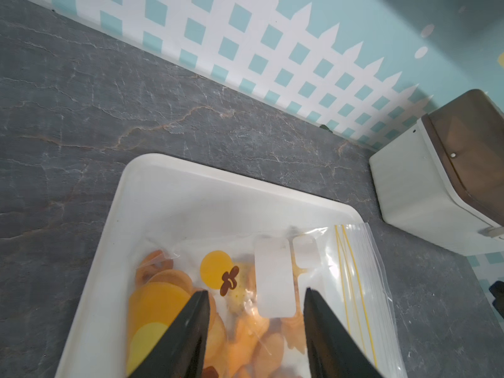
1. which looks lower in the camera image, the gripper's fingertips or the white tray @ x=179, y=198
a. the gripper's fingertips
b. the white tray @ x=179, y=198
a. the gripper's fingertips
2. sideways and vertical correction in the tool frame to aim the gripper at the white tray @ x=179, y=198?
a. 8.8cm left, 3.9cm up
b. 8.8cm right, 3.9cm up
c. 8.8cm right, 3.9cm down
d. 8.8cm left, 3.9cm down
d. 8.8cm left, 3.9cm down
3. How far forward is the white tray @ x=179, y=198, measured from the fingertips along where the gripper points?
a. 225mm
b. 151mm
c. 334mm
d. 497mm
b. 151mm
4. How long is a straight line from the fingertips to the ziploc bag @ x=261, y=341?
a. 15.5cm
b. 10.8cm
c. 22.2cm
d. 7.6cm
a. 15.5cm
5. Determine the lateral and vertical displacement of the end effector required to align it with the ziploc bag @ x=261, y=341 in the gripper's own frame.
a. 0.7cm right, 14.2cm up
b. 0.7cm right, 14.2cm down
b. 0.7cm right, 14.2cm down
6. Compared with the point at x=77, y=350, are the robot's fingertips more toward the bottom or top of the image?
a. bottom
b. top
b. top
